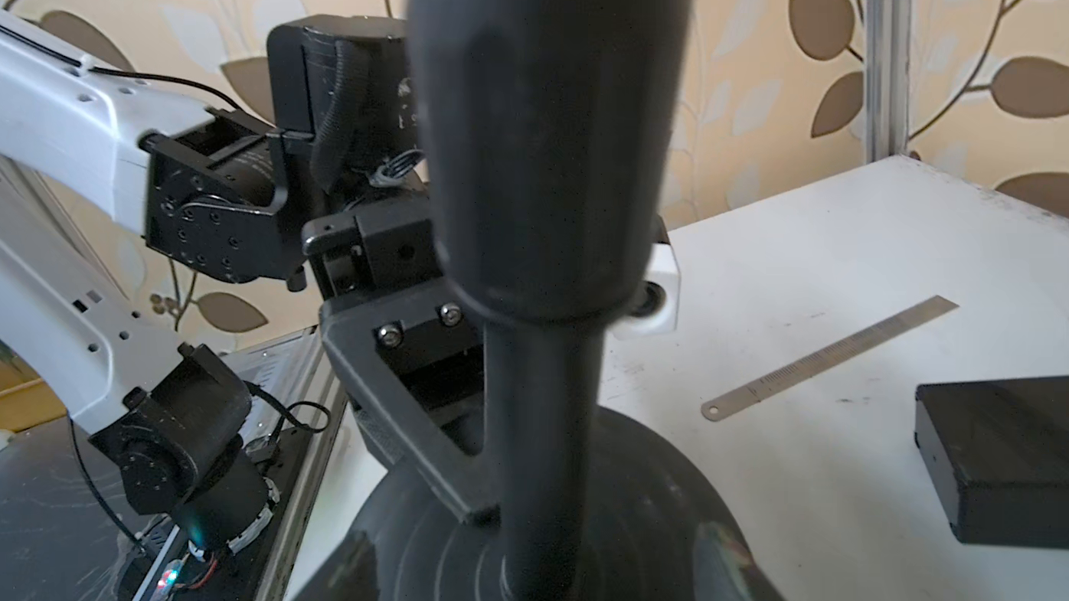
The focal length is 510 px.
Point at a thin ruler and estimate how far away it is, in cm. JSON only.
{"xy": [848, 347], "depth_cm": 40.4}
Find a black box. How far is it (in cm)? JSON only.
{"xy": [1068, 459], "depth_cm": 24.9}
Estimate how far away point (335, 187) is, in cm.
25.6
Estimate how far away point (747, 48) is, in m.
0.61
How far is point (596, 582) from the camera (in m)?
0.12
